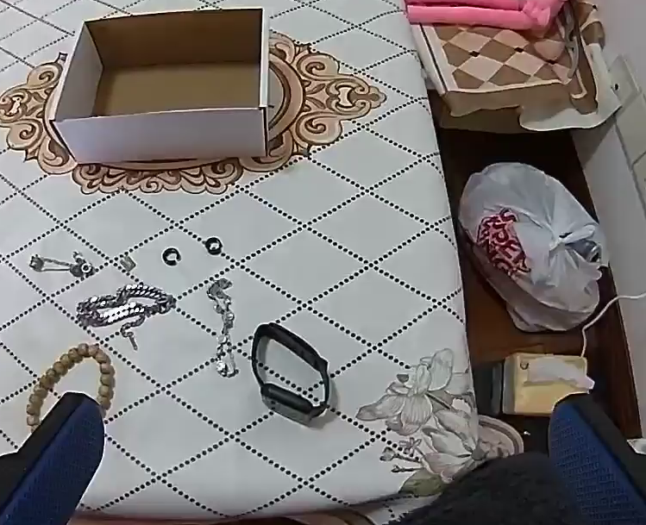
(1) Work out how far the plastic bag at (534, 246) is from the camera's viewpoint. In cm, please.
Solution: 73.9 centimeters
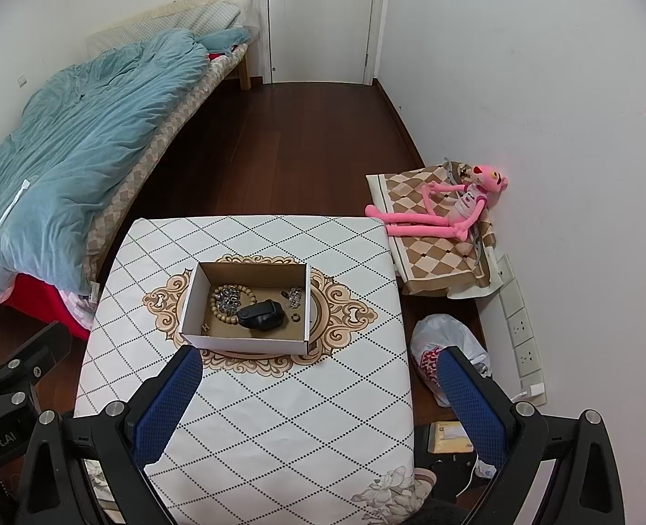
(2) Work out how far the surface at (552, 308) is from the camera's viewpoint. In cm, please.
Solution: 50.5 centimeters
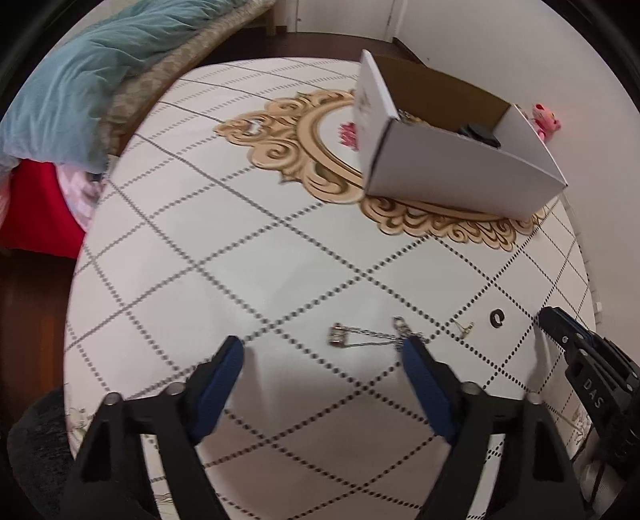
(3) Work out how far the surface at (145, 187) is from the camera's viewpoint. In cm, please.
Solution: 16.0 centimeters
